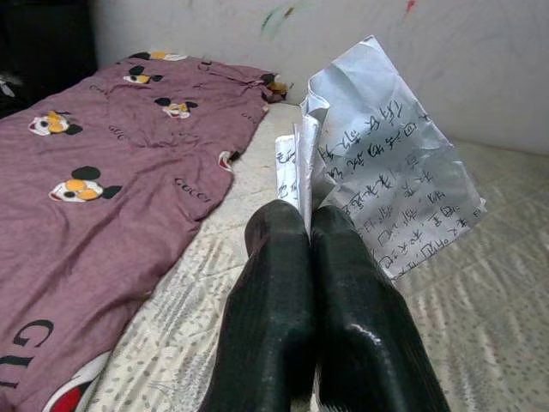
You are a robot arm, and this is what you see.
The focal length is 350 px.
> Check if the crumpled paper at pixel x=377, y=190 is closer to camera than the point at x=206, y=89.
yes
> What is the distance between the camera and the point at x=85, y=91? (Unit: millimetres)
1064 millimetres
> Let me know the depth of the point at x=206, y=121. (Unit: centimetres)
103.2 centimetres
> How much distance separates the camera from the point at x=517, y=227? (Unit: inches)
33.5 inches
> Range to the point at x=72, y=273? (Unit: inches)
21.0 inches
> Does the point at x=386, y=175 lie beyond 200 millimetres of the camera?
no
